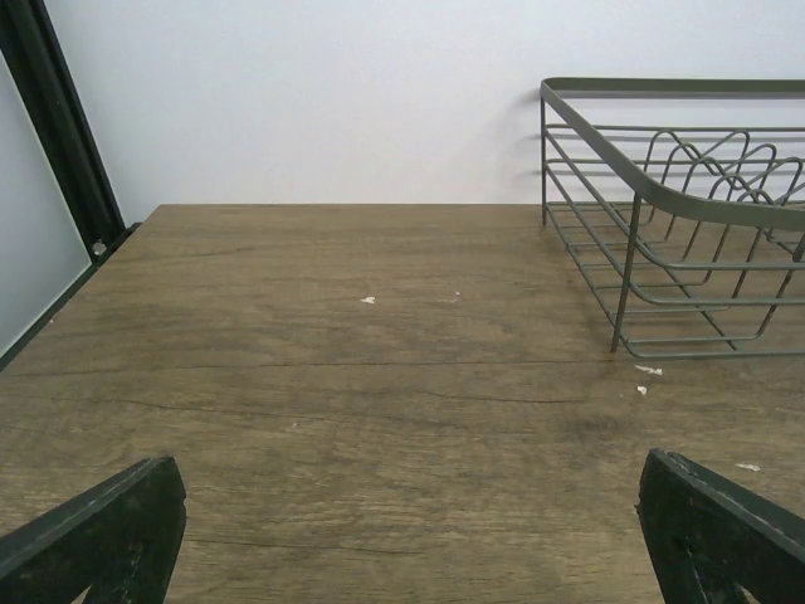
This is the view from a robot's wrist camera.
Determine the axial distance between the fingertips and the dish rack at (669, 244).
~0.329 m.
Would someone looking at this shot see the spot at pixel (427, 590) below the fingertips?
Yes.
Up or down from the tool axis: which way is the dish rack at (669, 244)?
Down.
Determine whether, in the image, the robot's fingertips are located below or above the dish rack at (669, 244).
Below.
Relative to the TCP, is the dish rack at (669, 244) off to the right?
Yes.
